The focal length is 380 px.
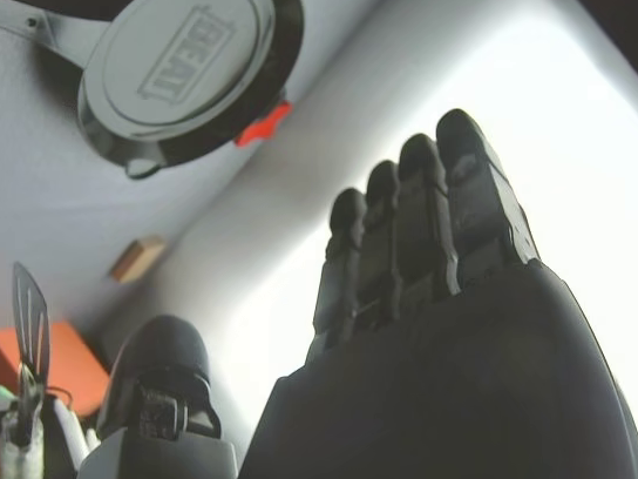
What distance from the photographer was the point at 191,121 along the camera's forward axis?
0.318 meters

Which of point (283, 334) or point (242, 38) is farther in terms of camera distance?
point (283, 334)

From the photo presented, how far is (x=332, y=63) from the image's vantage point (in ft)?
1.359

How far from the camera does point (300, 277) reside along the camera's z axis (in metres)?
0.482

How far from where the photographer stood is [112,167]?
305 millimetres

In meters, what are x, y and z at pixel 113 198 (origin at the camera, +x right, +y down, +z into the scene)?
(-0.170, -0.033, 0.340)

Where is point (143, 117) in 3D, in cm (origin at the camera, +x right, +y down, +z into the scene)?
(-11.8, -8.2, 27.9)

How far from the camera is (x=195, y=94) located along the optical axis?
0.300 metres

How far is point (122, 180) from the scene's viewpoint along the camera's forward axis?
1.073 feet

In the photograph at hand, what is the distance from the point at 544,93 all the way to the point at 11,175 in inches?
17.08

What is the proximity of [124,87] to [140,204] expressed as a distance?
0.148 meters

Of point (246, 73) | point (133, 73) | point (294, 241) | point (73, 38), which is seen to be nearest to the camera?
point (73, 38)

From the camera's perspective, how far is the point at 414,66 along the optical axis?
39.8cm

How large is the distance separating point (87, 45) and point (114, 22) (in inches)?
0.63

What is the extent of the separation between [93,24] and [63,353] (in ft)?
1.262

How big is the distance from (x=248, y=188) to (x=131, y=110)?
0.702 feet

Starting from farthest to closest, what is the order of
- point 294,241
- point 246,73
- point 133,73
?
point 294,241
point 246,73
point 133,73

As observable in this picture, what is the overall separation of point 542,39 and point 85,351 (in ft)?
1.969

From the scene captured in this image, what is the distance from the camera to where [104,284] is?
0.460 m

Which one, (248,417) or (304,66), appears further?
(248,417)

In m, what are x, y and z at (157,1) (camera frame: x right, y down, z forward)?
(-0.085, -0.125, 0.220)

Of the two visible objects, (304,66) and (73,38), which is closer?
(73,38)

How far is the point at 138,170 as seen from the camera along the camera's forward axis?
0.286m
